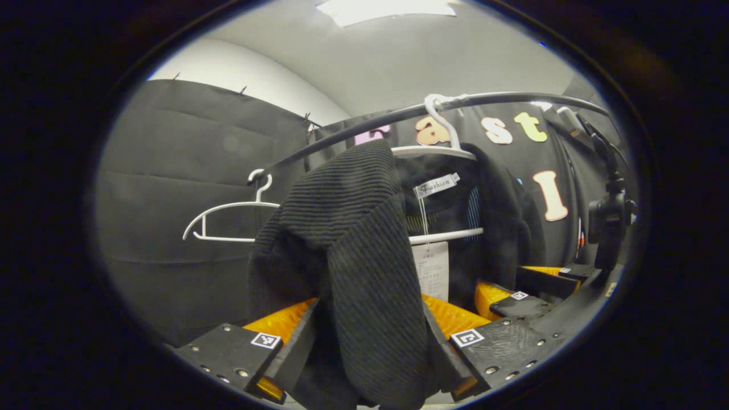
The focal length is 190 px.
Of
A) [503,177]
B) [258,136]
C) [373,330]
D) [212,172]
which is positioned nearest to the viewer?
[373,330]

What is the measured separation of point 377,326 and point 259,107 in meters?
1.541

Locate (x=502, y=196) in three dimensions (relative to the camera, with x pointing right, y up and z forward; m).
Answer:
(0.164, 0.015, 0.171)

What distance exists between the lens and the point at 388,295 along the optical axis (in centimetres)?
8.9

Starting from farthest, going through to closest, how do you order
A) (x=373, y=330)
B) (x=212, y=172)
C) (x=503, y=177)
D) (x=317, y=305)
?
(x=212, y=172) > (x=503, y=177) > (x=317, y=305) > (x=373, y=330)

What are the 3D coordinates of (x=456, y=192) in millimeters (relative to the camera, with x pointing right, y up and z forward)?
(109, 20, 194)

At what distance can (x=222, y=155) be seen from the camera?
75.5 centimetres

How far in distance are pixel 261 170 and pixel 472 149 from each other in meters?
0.491

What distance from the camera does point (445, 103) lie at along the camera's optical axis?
7.85 inches

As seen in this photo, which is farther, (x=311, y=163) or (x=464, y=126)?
(x=311, y=163)

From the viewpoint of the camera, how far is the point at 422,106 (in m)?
0.217

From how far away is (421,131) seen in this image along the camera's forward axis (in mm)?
1055

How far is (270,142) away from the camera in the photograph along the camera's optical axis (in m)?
1.069

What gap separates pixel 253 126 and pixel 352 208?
50.69 inches

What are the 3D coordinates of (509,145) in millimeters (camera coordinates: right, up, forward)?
(866, 420, 764)

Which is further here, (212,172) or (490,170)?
(212,172)

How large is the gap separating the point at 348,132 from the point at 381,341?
315mm

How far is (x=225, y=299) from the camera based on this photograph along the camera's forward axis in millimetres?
615

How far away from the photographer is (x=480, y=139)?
844 mm

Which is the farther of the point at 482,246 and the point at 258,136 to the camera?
the point at 258,136

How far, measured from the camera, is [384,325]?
0.260ft

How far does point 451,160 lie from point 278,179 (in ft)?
3.627
